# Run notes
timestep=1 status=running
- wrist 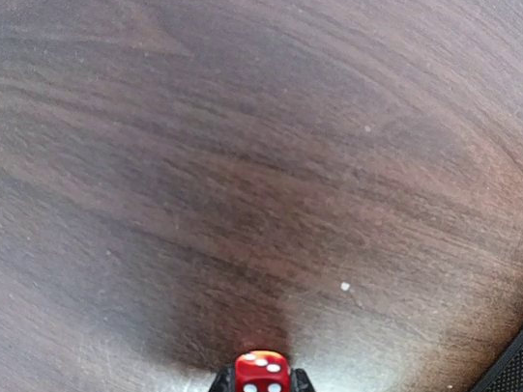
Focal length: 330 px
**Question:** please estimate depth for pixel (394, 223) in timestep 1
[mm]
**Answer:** Approximately 97 millimeters

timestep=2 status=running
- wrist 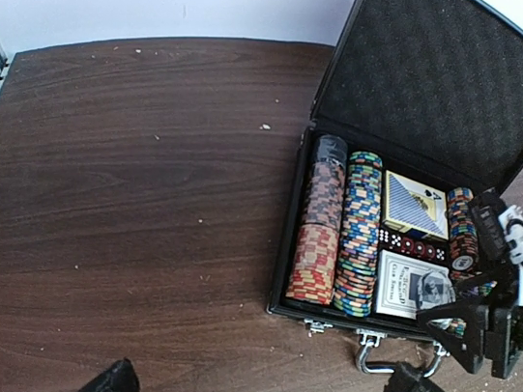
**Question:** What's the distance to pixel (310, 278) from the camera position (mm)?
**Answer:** Approximately 266 millimeters

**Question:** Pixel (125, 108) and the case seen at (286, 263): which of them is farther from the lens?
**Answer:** Pixel (125, 108)

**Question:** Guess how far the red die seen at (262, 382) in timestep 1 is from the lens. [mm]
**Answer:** Approximately 89 millimeters

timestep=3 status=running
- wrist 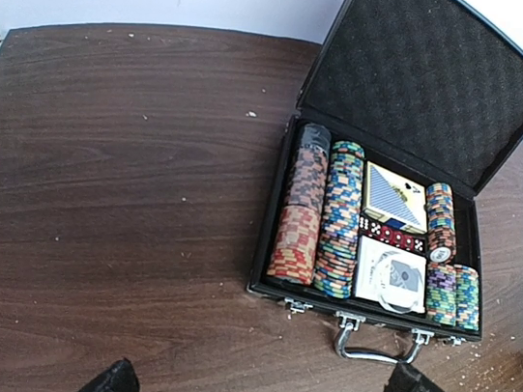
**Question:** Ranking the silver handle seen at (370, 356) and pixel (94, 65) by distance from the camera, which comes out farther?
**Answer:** Pixel (94, 65)

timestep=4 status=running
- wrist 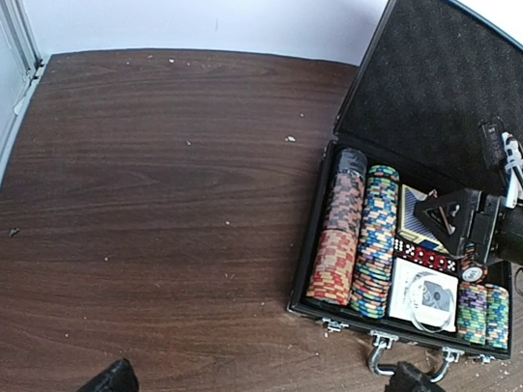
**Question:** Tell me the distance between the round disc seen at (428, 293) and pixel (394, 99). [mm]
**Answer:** Approximately 219 millimeters

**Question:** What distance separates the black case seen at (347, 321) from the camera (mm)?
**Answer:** Approximately 275 millimeters

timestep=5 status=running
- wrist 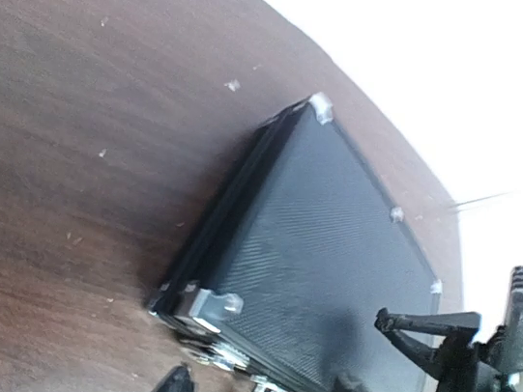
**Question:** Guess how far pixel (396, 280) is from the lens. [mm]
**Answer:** Approximately 288 millimeters

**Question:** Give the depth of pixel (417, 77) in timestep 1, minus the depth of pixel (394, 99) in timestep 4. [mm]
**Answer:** -247 millimeters

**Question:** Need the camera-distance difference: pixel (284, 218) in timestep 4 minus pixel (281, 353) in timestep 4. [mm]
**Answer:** Approximately 69 millimeters

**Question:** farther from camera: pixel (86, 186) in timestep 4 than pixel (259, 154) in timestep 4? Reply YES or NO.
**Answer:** NO

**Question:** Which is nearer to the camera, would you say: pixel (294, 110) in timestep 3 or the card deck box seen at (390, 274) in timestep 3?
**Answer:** The card deck box seen at (390, 274) in timestep 3

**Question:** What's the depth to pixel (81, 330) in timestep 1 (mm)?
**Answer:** Approximately 93 millimeters

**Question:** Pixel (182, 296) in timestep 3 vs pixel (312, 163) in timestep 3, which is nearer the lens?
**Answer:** Pixel (182, 296) in timestep 3

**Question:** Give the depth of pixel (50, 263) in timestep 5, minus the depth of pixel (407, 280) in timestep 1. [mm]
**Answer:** 53 millimeters

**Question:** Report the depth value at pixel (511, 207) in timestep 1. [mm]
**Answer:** Approximately 100 millimeters

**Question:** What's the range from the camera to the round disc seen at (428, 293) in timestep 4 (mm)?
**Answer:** Approximately 303 millimeters

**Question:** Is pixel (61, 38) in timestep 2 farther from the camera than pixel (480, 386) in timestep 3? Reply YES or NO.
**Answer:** YES

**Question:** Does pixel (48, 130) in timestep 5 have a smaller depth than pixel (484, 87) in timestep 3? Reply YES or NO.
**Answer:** YES

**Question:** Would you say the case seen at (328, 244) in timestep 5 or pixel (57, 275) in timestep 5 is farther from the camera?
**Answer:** The case seen at (328, 244) in timestep 5

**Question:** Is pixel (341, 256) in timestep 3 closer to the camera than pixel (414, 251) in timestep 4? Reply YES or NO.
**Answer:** YES

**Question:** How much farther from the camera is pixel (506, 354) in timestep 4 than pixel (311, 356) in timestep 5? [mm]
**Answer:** 96 millimeters

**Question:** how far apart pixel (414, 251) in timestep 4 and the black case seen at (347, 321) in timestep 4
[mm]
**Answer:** Approximately 126 millimeters

